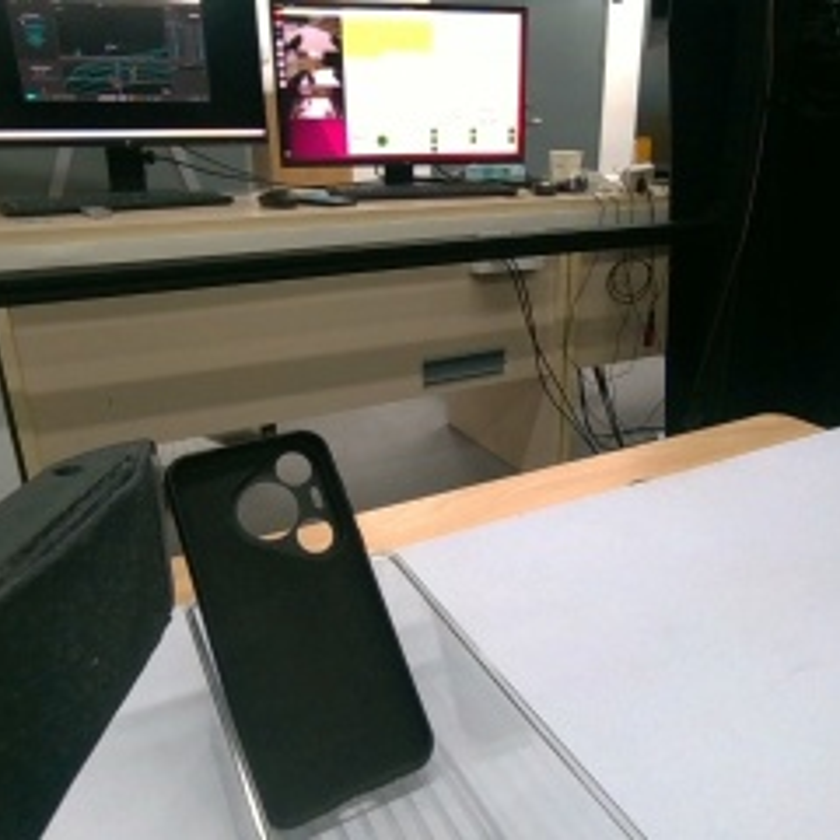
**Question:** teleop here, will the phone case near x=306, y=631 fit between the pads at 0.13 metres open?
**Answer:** Yes.

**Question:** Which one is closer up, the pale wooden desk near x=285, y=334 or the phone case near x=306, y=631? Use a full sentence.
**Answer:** Of the pale wooden desk near x=285, y=334 and the phone case near x=306, y=631, the one in front from the camera's view is the phone case.

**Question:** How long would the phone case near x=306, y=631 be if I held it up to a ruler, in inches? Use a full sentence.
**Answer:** Judging from the image, the phone case near x=306, y=631 is about 6.6 inches long.

